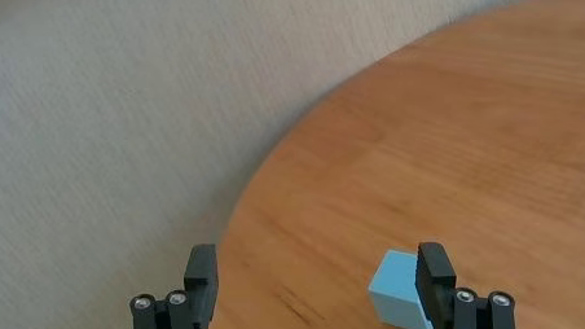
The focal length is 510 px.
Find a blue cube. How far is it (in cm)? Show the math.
Position in the image: (392, 293)
Edge pixels: (387, 251), (404, 328)
Size in the image = sqrt((404 - 387)^2 + (328 - 251)^2) = 79 px
True size ≈ 4.3 cm
Depth = focal length * true size / size in the image = 510 * 4.3 / 79 = 27.8 cm
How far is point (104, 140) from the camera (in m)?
0.49
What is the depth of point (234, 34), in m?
0.50
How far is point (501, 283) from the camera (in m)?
0.29
